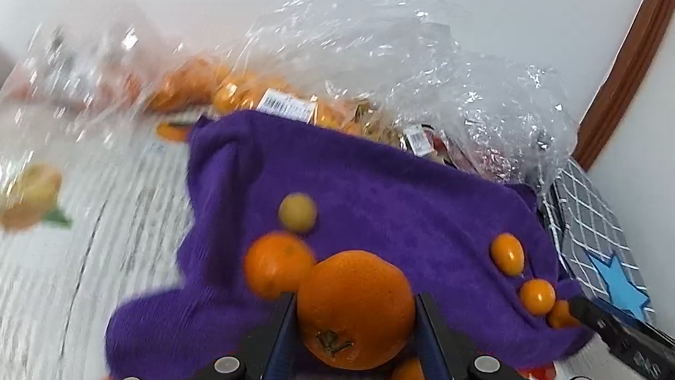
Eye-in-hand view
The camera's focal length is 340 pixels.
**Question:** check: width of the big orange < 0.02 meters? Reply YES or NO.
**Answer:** NO

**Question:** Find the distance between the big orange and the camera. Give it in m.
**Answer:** 0.102 meters

